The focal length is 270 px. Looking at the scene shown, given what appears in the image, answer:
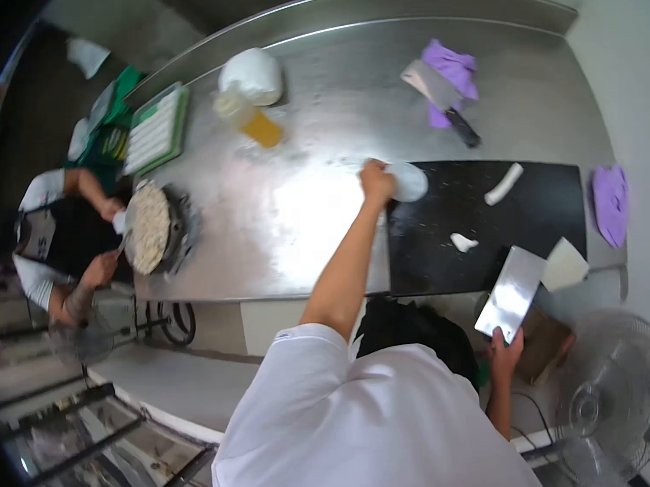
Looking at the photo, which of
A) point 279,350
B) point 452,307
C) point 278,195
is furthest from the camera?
point 452,307

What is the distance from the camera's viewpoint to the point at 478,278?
531 millimetres

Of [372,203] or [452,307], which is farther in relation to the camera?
[452,307]

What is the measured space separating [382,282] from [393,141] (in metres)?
0.342

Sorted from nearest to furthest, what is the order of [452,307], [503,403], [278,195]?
[503,403] → [278,195] → [452,307]

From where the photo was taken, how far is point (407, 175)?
22.34 inches

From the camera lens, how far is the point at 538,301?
0.917 metres

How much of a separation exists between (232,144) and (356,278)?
593 mm

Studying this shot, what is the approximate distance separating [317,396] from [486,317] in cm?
41.9

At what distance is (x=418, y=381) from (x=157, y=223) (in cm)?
79.5

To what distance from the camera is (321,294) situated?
0.378 m

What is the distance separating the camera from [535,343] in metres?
0.809

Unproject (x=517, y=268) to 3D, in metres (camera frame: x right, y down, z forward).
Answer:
(0.408, 0.050, 0.455)

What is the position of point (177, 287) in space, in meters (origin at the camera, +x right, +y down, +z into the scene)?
(-0.519, 0.140, 0.808)

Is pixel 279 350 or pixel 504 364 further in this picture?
pixel 504 364

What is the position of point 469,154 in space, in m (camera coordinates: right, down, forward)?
(0.340, -0.224, 0.546)

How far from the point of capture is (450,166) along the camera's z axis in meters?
0.557

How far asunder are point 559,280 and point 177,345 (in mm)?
2288

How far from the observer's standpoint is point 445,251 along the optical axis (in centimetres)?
54.8

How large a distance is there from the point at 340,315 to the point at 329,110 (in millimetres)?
532

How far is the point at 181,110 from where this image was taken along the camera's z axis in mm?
768

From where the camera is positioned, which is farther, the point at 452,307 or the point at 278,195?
the point at 452,307

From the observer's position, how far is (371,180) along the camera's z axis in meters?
0.498
